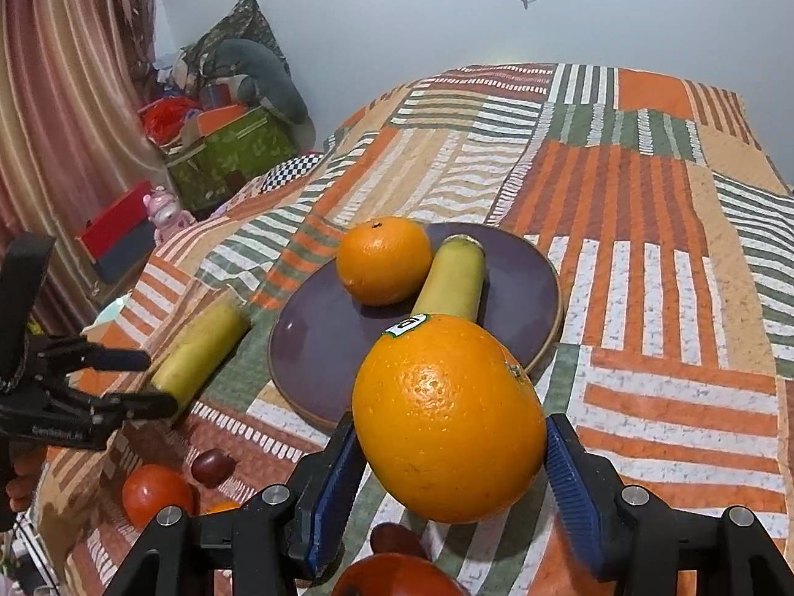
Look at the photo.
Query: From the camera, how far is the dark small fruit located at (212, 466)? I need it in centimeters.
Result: 17.5
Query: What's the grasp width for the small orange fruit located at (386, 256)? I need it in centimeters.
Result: 6.4
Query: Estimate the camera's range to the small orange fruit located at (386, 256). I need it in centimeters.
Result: 23.3
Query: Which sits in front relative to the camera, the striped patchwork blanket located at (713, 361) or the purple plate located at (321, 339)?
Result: striped patchwork blanket
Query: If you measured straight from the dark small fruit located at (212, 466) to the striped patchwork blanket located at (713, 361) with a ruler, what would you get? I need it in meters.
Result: 0.289
